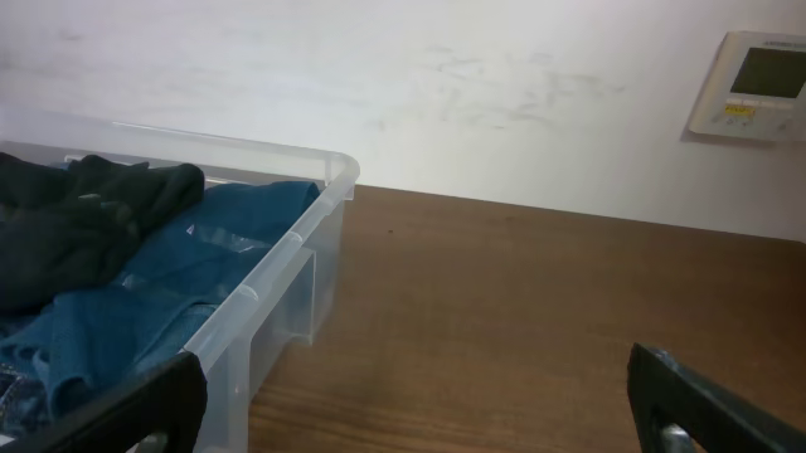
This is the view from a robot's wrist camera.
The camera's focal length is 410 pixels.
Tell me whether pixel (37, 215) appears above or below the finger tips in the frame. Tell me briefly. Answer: Pixel (37, 215) appears above the finger tips in the frame.
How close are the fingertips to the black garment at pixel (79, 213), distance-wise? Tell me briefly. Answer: 251 mm.
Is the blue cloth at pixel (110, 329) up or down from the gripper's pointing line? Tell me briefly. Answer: Move the gripper down.
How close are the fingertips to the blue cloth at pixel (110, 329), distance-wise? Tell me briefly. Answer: 183 mm.
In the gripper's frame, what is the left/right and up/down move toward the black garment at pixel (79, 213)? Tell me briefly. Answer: Shift 196 mm left and 25 mm down.
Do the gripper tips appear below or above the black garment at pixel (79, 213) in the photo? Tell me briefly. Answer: The gripper tips appear below the black garment at pixel (79, 213) in the photo.
